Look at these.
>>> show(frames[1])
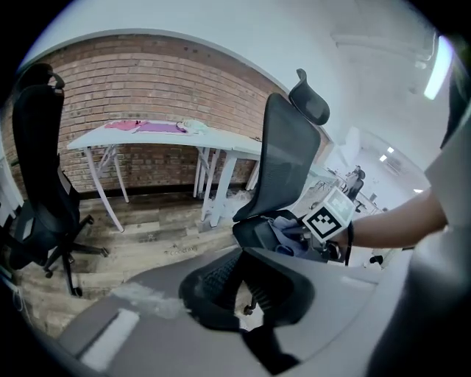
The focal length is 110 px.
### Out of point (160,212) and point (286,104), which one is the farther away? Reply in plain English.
Looks like point (160,212).

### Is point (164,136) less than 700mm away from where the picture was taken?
yep

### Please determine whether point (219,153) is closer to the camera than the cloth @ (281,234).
nope

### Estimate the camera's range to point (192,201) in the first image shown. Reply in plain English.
Around 1148mm.

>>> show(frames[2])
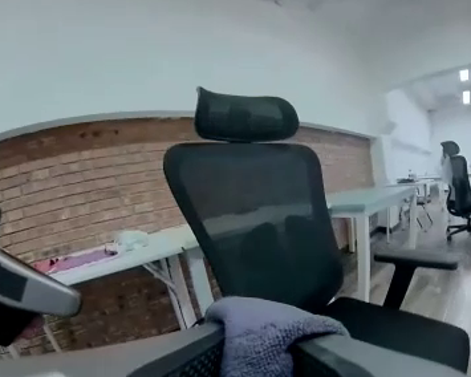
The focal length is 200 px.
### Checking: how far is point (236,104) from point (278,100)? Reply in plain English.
Around 158mm, point to point.

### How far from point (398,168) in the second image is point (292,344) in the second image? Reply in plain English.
I'd say 3538mm.

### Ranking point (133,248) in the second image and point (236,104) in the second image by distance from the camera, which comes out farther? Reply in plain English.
Farther: point (133,248) in the second image

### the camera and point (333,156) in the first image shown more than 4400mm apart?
nope

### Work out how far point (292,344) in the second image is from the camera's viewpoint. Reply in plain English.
Looks like 65mm.

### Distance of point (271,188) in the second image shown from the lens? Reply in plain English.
It's 548mm away.

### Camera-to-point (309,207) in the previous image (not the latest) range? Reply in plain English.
1984mm from the camera.

